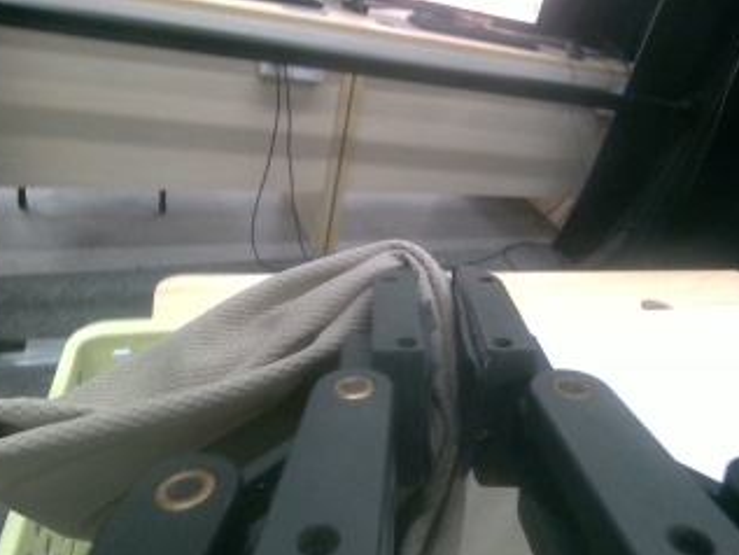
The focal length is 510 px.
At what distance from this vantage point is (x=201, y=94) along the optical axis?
1270mm

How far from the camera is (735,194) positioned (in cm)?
138.8

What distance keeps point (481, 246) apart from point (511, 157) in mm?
391

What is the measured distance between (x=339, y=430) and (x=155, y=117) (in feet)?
4.526

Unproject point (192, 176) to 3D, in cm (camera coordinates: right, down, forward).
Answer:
(-47.9, -27.5, 138.5)

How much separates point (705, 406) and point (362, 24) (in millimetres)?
1247

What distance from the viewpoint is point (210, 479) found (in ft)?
0.195

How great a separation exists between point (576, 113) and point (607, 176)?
11.66 inches

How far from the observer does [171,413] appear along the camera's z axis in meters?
0.094

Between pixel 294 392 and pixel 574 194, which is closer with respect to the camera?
pixel 294 392

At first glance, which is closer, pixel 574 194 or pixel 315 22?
pixel 315 22

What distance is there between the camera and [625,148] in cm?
147.6

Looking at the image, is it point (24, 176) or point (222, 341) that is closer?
point (222, 341)

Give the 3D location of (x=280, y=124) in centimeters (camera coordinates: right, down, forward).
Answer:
(-23.8, -41.2, 137.4)

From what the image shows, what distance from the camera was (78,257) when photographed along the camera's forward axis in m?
1.455

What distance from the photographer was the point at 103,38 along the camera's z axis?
0.855m

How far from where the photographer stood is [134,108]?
4.063 ft
